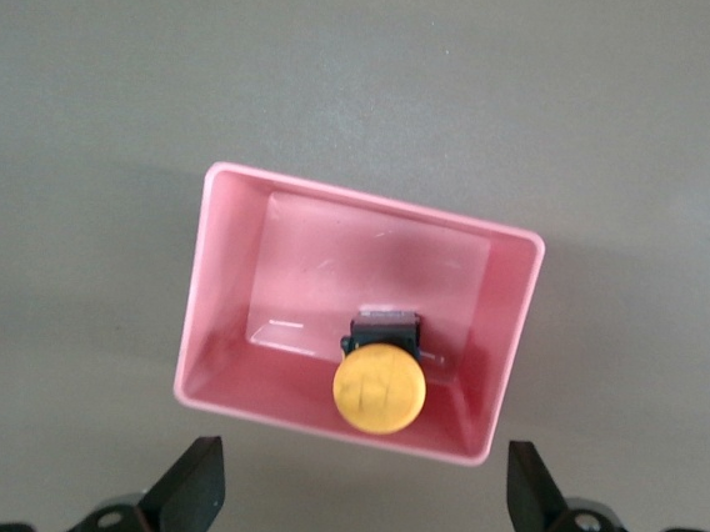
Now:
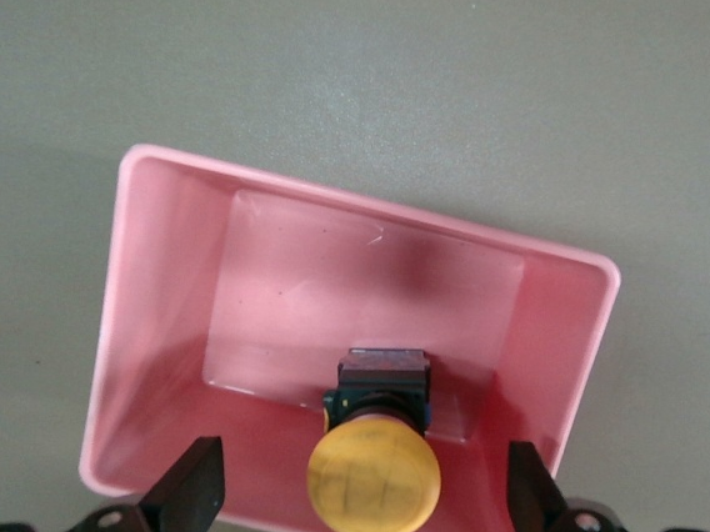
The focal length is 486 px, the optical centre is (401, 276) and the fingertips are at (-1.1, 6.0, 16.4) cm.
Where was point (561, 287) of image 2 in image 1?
[511, 258]
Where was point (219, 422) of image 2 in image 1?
[260, 366]
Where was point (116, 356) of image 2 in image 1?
[197, 315]
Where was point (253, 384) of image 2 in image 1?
[284, 340]
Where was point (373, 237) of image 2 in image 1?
[375, 227]
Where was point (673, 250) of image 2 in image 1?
[603, 232]
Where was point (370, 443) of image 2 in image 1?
[376, 360]
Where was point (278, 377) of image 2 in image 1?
[303, 335]
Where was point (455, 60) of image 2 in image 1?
[435, 92]
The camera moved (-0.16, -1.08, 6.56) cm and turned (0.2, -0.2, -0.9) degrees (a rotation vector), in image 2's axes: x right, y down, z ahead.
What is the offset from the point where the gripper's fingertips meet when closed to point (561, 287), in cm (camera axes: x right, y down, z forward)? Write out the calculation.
Match in image 1: (511, 258)
Lens distortion: small
Without the rotation = (511, 258) rotated by (-0.2, 0.2, 0.9) degrees = (513, 261)
Parallax in x = 513 − 561 = -48 px
Pixels from centre = 513 − 401 = 112 px
Depth = (focal length × move right − pixels from centre × move ahead) / parallax = (486 × (-0.16) − 112 × 6.56) / (-48) = (-77.76 − 734.72) / (-48) = -812.48 / (-48) = 16.9 cm
Right of the camera = (x − centre x) × depth / focal length = (561 − 401) × 16.9 / 486 = 5.6 cm
Down from the camera = (y − centre y) × depth / focal length = (287 − 276) × 16.9 / 486 = 0.4 cm
Offset = (right, down, depth) − fingertips = (5.6, 0.4, 16.9) − (-1.1, 6.0, 16.4) = (6.7, -5.6, 0.5) cm
Between the fingers? no
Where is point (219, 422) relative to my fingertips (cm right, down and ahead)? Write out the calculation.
Match in image 1: (260, 366)
Lens distortion: small
Without the rotation = (260, 366) rotated by (-0.2, 0.2, 0.9) degrees = (260, 365)
Parallax in y = 365 − 422 = -57 px
Pixels from centre = 365 − 276 = 89 px
Depth = (focal length × move down − pixels from centre × move ahead) / parallax = (486 × (-1.08) − 89 × 6.56) / (-57) = (-524.88 − 583.84) / (-57) = -1108.72 / (-57) = 19.5 cm
Right of the camera = (x − centre x) × depth / focal length = (219 − 401) × 19.5 / 486 = -7.3 cm
Down from the camera = (y − centre y) × depth / focal length = (422 − 276) × 19.5 / 486 = 5.9 cm
Offset = (right, down, depth) − fingertips = (-7.3, 5.9, 19.5) − (-1.1, 6.0, 16.4) = (-6.2, -0.1, 3.1) cm
Between the fingers? no
